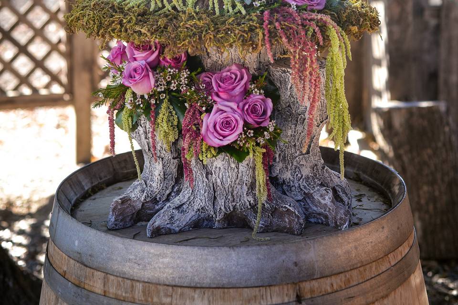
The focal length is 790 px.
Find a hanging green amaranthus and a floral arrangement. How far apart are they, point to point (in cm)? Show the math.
Hanging green amaranthus: at (337, 91), depth: about 131.5 cm
Floral arrangement: at (192, 107), depth: about 133.5 cm
Offset in the image plane: about 24.2 cm
Depth offset = 133.5 - 131.5 = 2.0 cm
Straight-line distance = sqrt(offset in the image plane^2 + depth offset^2) = sqrt(24.2^2 + 2.0^2) = 24.3 cm
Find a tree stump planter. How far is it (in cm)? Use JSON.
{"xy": [235, 177], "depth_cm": 140.9}
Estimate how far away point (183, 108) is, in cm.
135.9
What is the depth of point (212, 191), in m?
1.424
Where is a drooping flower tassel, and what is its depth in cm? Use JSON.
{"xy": [259, 188], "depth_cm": 137.4}
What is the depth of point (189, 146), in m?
1.352
